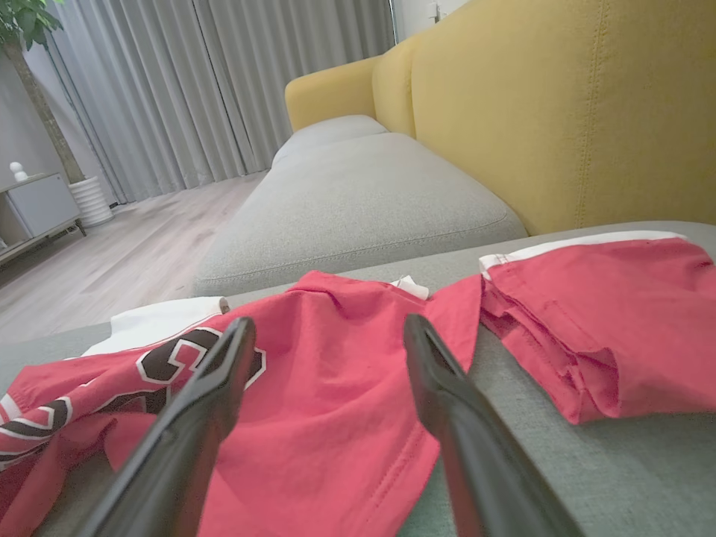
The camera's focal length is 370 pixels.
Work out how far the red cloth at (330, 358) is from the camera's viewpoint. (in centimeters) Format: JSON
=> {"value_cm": 23}
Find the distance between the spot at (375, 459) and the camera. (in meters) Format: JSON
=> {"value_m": 0.17}
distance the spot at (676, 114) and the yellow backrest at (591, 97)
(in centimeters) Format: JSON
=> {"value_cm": 10}
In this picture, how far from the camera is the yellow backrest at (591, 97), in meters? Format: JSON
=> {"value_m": 0.47}
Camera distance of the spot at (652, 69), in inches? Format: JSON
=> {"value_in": 17}
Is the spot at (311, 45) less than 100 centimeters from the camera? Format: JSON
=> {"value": false}
